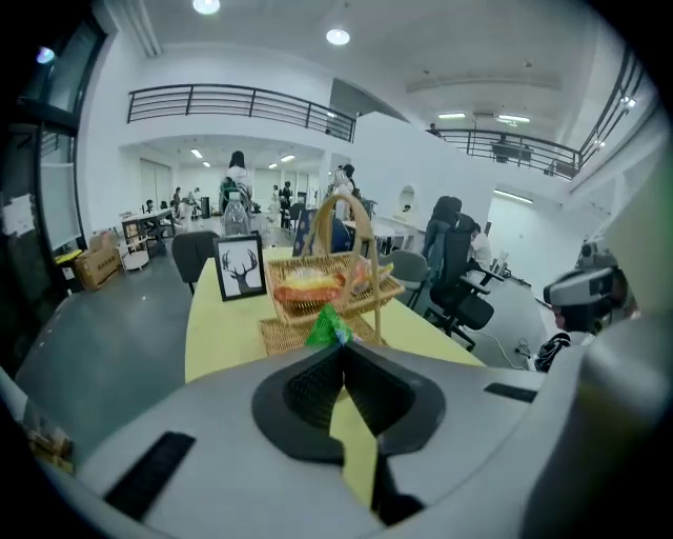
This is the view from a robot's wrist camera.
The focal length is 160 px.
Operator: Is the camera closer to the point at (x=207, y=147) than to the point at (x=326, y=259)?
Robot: No
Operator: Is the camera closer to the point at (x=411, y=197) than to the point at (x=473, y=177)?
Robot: No
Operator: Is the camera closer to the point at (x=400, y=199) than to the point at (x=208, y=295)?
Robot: No
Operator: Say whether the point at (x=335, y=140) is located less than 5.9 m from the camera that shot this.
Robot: Yes
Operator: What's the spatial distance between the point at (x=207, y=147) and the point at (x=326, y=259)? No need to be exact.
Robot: I'd say 5.6 m.
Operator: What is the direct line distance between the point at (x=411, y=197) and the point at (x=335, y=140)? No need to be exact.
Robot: It's about 2.8 m.
